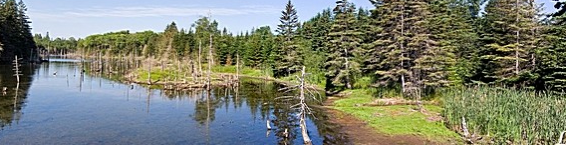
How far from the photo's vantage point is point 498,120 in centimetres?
1935

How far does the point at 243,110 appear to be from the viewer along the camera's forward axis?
110ft

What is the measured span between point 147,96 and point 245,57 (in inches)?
1433

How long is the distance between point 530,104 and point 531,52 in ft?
40.8

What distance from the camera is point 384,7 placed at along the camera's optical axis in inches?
1362

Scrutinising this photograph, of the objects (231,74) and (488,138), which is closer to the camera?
(488,138)

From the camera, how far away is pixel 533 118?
56.7 ft

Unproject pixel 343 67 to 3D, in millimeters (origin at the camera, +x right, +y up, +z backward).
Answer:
(5876, 496, -42613)

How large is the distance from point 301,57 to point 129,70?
122 feet

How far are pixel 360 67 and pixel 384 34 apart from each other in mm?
10249

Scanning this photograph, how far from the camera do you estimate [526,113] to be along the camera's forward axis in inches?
725

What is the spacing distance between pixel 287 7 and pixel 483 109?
1995 inches

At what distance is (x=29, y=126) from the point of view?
2448cm

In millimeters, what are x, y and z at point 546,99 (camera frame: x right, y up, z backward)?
(12189, -1242, -20581)

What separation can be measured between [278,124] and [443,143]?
10316 millimetres

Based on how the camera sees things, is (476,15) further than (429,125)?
Yes

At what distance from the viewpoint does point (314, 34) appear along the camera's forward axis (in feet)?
242

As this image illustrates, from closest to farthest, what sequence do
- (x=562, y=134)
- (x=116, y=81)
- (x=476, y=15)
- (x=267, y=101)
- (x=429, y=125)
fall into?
(x=562, y=134)
(x=429, y=125)
(x=267, y=101)
(x=116, y=81)
(x=476, y=15)

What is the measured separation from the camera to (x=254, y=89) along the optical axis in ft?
163

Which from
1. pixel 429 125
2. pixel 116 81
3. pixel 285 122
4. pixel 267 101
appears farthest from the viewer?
pixel 116 81

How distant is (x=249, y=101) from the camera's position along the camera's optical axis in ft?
127

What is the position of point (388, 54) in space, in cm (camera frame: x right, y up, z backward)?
(800, 138, -3338)

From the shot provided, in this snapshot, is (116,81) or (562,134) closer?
(562,134)
